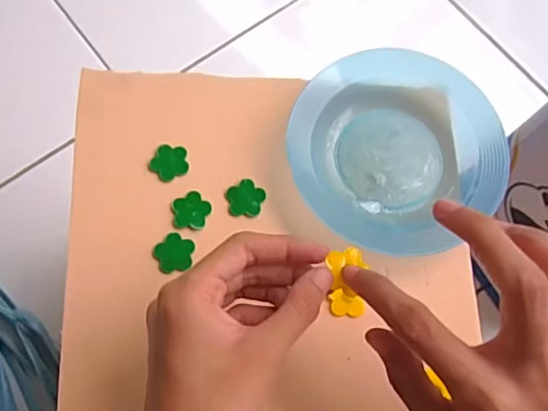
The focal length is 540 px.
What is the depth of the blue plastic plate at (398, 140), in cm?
33.2
